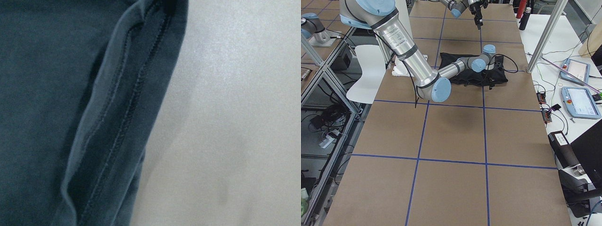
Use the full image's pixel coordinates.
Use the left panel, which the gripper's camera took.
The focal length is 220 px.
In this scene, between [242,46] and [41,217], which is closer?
[41,217]

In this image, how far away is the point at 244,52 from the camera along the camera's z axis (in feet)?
0.589

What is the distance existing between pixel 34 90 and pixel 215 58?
13.6 cm

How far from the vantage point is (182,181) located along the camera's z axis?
16.8 cm

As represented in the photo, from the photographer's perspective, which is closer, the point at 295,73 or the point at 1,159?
the point at 1,159

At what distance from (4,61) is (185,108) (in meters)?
0.130

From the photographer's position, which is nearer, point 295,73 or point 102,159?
point 102,159

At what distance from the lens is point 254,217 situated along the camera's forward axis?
174mm

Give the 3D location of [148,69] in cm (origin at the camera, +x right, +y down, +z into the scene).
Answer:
(-0.2, -3.0, 15.1)

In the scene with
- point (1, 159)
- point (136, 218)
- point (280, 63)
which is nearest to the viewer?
point (1, 159)

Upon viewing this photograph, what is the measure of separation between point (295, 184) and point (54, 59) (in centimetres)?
20.9

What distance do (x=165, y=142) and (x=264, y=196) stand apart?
9.2 centimetres

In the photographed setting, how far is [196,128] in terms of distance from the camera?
6.76 inches

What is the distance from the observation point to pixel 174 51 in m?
0.152

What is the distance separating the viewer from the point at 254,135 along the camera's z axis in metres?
0.177

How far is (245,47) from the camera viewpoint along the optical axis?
18.0 centimetres

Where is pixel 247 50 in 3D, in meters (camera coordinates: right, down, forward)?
(0.080, -0.051, 0.180)

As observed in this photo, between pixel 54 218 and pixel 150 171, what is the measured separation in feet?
0.234

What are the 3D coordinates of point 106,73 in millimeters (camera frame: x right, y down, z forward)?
(-29, -27, 148)

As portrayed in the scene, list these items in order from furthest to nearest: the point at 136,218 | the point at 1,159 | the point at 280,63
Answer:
the point at 280,63
the point at 136,218
the point at 1,159

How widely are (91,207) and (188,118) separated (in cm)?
9.3

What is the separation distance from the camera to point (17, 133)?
14.5 centimetres

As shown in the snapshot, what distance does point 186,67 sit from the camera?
0.568 feet
